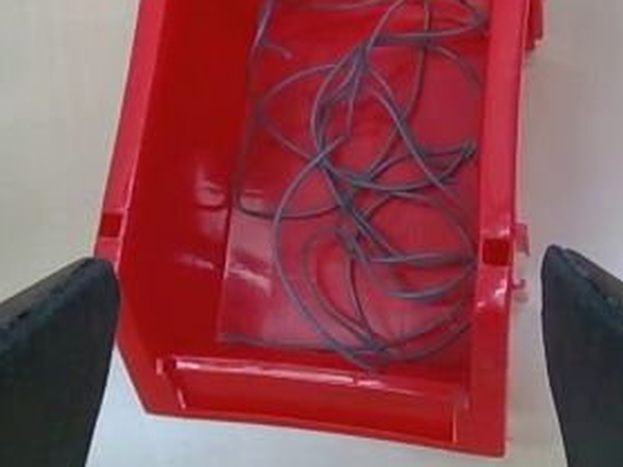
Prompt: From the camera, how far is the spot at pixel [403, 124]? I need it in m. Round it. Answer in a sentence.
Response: The spot at pixel [403, 124] appears at a camera distance of 0.31 meters.

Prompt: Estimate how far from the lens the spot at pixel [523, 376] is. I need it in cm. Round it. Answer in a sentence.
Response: The spot at pixel [523, 376] lies at roughly 30 centimeters from the camera.

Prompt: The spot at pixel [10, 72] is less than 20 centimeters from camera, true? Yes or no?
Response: no

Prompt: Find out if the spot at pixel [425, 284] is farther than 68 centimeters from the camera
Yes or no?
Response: no

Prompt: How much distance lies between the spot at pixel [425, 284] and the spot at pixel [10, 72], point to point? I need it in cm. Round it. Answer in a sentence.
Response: distance from the spot at pixel [425, 284] to the spot at pixel [10, 72] is roughly 20 centimeters

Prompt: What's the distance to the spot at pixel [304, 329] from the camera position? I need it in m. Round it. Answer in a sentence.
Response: The camera sees the spot at pixel [304, 329] at a depth of 0.32 meters.

